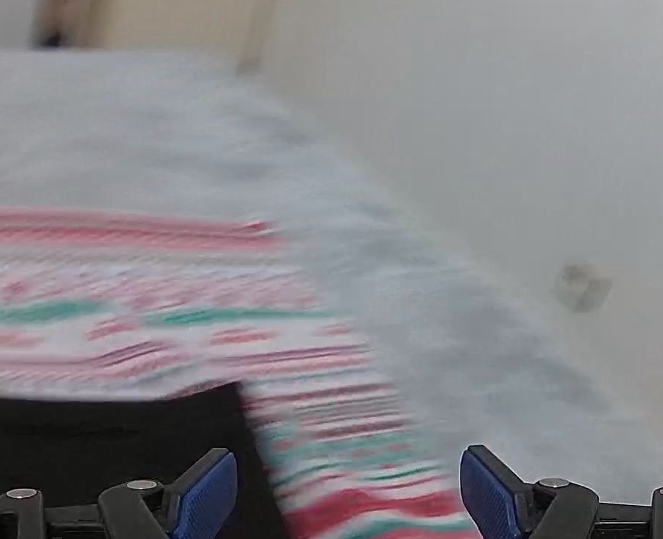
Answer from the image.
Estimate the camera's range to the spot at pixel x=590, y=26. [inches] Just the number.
40.1
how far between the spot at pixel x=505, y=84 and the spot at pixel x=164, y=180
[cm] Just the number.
99.2
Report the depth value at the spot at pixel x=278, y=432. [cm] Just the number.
25.0
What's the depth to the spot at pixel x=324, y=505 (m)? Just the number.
0.217
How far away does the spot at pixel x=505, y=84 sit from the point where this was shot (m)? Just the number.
1.231
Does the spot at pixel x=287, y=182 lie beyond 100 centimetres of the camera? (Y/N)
N
